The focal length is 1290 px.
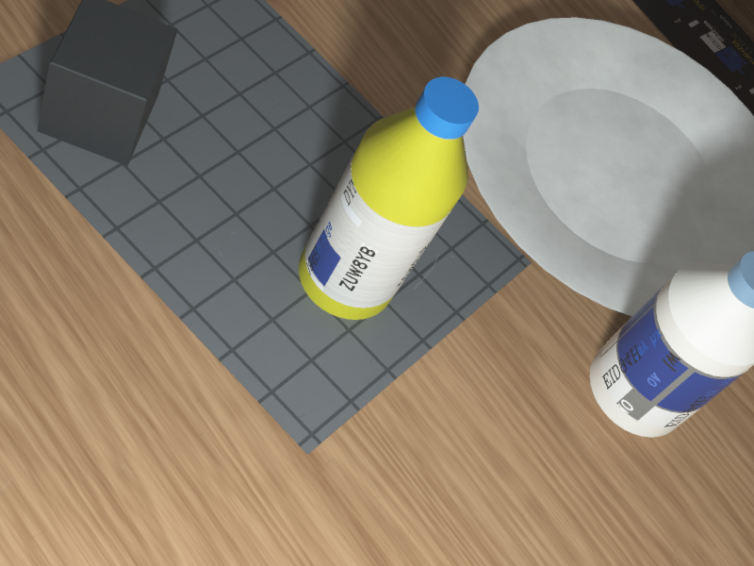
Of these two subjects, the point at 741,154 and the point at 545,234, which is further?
the point at 741,154

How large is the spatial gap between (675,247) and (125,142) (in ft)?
1.260

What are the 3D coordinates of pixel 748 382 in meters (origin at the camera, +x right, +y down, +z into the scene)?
(0.249, 0.067, 0.863)

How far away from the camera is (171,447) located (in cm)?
70.3

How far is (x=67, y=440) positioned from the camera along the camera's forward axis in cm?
68.6

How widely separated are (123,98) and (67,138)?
0.061m

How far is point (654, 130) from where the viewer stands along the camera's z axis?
950mm

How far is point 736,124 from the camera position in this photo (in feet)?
3.171

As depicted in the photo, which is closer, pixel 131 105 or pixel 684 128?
pixel 131 105

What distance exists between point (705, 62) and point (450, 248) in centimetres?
144.6

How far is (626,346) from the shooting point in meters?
0.781

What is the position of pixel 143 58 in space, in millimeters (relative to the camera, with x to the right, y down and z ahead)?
(-135, -131, 748)

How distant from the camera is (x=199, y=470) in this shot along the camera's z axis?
70.2 centimetres

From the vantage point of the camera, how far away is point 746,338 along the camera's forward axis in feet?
2.385

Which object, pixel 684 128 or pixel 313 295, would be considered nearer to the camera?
pixel 313 295

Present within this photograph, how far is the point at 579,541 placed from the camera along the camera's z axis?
757mm

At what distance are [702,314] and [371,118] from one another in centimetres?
26.9
